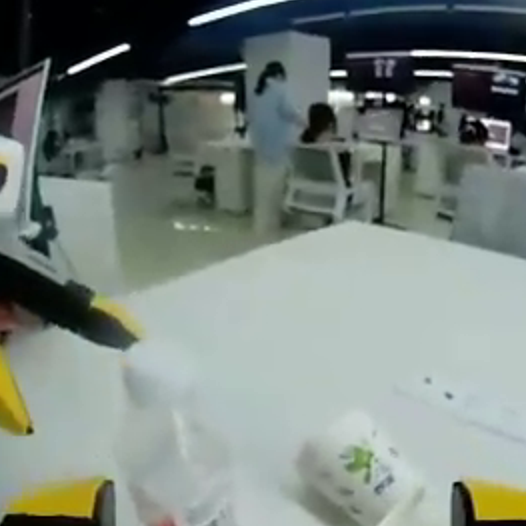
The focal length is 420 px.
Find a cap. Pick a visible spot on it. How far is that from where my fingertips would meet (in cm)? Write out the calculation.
Where the fingertips would meet: at (309, 467), depth: about 12.8 cm
Cap: at (159, 369), depth: about 17.7 cm
Forward = object depth - fingertip depth = 17.7 - 12.8 = 4.9 cm
Right of the fingertips: about -6.1 cm
Down from the fingertips: about -2.3 cm
Straight-line distance = sqrt(forward^2 + right^2 + down^2) = sqrt(4.9^2 + (-6.1)^2 + (-2.3)^2) = 8.2 cm
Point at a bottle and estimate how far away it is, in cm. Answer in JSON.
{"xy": [173, 459], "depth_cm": 18.6}
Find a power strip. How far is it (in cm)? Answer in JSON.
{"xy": [461, 399], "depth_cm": 41.5}
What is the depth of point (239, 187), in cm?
421.1
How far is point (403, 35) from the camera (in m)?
4.169
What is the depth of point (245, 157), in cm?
408.7
